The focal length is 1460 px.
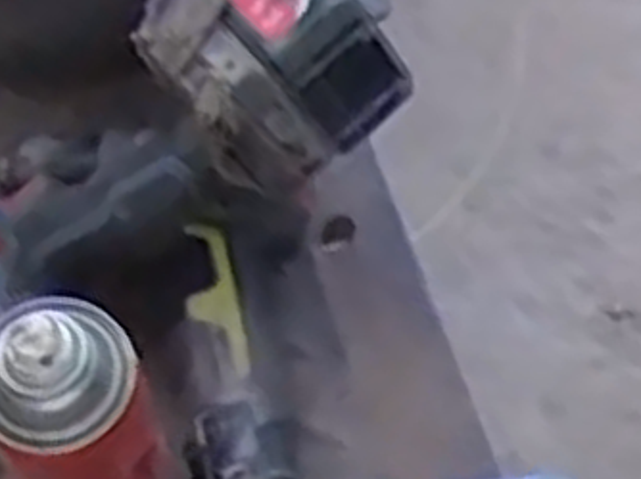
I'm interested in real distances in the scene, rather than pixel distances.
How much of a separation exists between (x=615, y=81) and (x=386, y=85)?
1.370 meters

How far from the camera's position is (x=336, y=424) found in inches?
26.19

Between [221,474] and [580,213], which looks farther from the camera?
[580,213]

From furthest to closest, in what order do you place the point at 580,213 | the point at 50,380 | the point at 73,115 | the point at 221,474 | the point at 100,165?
the point at 580,213, the point at 73,115, the point at 100,165, the point at 221,474, the point at 50,380

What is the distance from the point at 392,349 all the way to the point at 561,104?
1.256 m

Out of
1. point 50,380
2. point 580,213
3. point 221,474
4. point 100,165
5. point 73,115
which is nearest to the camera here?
point 50,380

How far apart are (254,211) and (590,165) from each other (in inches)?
47.66

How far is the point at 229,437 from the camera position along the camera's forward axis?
61.1 centimetres

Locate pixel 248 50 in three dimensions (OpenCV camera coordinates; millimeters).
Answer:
(-30, -79, 611)

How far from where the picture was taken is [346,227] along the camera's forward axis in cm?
72.1

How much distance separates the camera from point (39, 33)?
741mm

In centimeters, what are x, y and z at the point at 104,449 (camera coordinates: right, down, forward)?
(-7.7, 7.5, 51.7)

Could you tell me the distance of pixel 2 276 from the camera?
62.7cm

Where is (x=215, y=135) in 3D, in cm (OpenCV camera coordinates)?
(-4.3, -4.3, 60.3)

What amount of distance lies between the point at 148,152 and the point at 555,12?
1401 millimetres

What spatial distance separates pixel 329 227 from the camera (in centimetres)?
71.4

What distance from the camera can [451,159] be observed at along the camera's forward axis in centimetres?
165.7

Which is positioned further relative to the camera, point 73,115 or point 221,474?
point 73,115

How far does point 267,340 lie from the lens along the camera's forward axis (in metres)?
0.653

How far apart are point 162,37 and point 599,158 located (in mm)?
1282

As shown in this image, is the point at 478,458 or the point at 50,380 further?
the point at 478,458

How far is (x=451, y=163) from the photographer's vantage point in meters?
1.654

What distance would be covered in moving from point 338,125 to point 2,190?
166mm
